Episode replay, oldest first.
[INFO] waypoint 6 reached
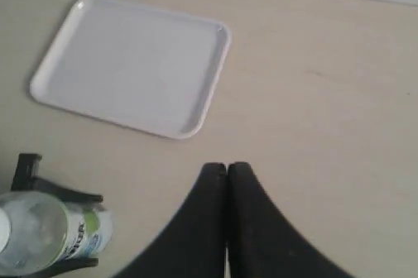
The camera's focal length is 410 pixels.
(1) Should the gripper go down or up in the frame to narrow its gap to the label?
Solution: Down
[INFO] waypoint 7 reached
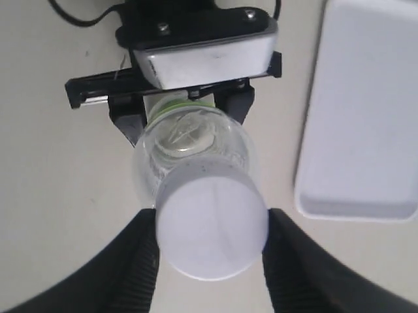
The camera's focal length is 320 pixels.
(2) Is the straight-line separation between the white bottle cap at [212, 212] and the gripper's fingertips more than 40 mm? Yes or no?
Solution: No
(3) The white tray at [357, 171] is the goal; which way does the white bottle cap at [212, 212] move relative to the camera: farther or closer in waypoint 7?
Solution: Farther
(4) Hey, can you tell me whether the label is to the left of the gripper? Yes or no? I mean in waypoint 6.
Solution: Yes
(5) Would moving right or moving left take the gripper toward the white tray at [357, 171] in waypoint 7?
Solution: Right
